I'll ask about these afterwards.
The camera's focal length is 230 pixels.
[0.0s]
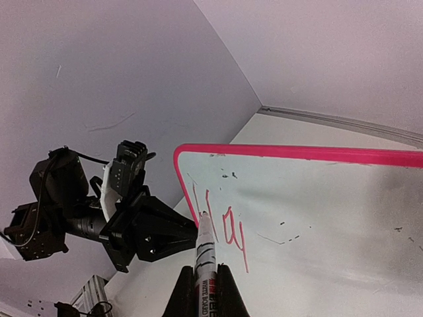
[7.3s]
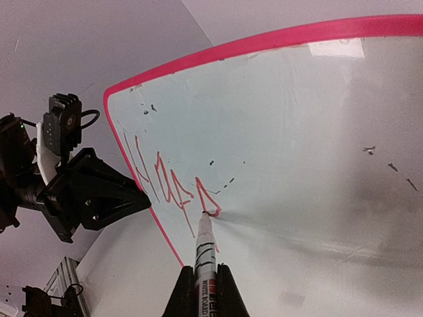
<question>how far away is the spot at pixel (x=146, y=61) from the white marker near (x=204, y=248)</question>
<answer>51.8cm</answer>
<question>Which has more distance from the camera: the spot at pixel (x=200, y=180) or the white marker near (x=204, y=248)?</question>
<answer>the spot at pixel (x=200, y=180)</answer>
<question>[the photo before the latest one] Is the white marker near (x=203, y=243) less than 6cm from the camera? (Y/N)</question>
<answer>N</answer>
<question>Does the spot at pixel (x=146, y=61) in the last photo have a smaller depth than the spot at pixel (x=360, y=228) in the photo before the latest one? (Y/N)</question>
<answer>N</answer>
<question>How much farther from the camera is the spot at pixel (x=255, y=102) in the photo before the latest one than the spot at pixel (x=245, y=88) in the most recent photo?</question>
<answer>61.5cm</answer>
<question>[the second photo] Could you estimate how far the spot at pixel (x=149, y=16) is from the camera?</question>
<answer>47.4cm</answer>
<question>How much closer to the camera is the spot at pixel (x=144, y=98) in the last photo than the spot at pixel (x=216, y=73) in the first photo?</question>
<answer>47.2cm</answer>
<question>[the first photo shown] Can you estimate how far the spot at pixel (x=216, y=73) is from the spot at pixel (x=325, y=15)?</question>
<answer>34.1cm</answer>
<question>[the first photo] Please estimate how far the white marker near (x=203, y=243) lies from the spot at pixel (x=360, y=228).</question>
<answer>8.3cm</answer>
